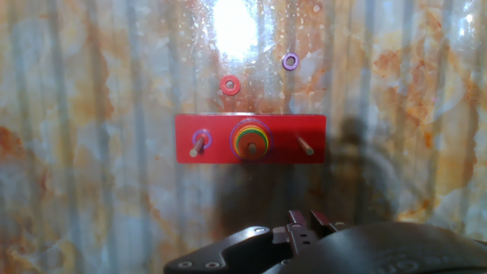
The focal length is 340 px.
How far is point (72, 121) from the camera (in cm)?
41.4
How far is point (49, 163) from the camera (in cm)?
42.3
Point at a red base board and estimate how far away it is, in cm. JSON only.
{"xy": [290, 126], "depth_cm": 41.1}
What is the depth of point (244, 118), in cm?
41.2
